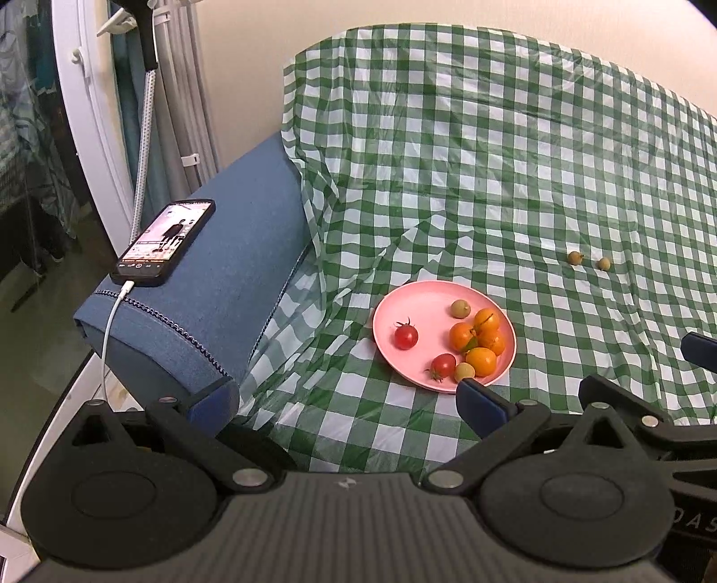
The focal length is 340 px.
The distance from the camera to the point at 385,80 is 616 millimetres.
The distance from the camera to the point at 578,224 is 583 millimetres.
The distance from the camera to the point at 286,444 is 341 millimetres.
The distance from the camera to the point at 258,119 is 920 millimetres.
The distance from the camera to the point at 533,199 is 617 millimetres.
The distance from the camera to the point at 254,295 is 385 millimetres.
